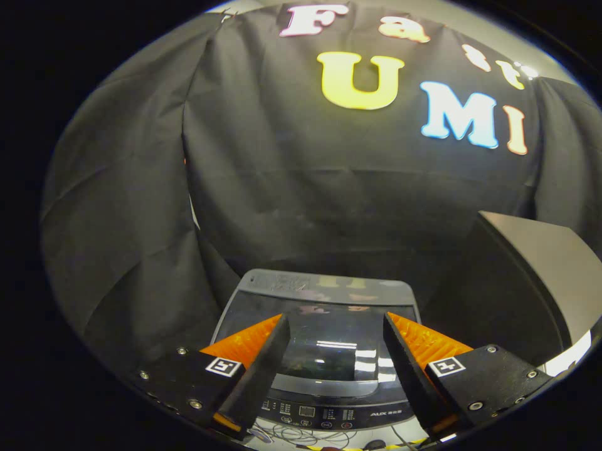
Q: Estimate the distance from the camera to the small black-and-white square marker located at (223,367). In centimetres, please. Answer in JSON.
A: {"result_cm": 6.6}
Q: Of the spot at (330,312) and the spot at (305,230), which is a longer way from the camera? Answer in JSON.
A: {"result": "spot at (305,230)"}
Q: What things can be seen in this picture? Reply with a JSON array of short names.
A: ["black cloth backdrop", "colourful letters", "machine with a glossy dark top", "gripper fingers", "square markers", "cables", "grey panel"]
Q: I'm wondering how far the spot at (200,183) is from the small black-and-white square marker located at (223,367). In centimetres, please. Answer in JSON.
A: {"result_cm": 71.3}
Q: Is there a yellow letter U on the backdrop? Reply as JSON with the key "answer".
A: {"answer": "yes"}
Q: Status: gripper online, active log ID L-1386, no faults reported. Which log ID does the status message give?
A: The active log ID is L-1386.
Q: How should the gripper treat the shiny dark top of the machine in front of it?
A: Touch it gently and avoid dragging hard parts across it, since the glossy surface could scratch.
